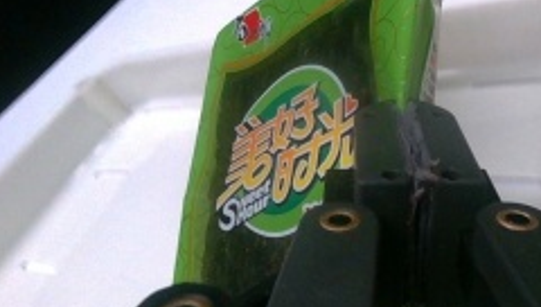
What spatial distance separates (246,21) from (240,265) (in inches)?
3.30

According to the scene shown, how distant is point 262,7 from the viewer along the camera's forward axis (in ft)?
0.546

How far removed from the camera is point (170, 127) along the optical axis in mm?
328

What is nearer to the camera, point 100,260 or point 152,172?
point 100,260

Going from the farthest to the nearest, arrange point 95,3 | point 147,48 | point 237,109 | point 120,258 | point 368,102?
1. point 95,3
2. point 147,48
3. point 120,258
4. point 237,109
5. point 368,102

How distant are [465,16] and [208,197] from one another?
0.132m

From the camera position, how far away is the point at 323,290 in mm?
59

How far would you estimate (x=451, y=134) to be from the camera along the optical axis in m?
0.088

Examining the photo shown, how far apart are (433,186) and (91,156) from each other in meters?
0.307

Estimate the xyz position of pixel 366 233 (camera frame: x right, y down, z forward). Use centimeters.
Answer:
(1.4, 1.1, 6.9)

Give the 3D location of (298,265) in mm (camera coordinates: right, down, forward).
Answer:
(4, 14, 64)

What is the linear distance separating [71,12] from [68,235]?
1.023m

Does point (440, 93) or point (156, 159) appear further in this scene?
point (156, 159)

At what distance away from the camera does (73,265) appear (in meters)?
0.276

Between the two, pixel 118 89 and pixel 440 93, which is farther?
pixel 118 89

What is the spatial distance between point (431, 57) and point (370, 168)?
0.041 metres

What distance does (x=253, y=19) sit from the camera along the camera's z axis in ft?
0.558

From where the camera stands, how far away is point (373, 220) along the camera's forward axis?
7.2 cm

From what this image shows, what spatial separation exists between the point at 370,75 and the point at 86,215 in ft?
0.779

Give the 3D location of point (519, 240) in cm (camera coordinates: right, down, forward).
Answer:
(3.4, 1.2, 6.3)

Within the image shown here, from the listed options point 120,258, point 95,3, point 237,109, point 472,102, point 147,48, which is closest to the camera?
point 237,109

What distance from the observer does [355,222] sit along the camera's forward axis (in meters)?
0.072

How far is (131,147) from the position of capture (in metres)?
0.333
